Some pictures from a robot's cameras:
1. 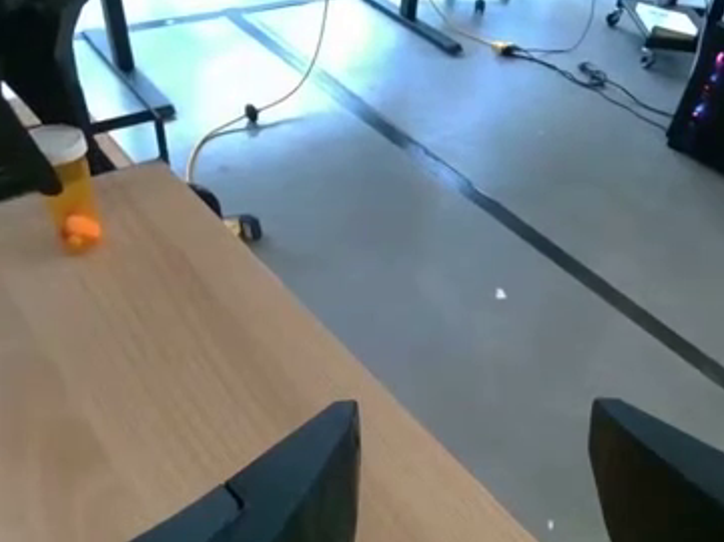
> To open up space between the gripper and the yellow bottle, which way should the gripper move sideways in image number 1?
right
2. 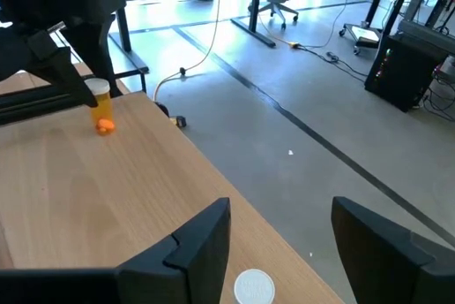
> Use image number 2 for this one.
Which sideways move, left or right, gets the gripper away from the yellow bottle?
right
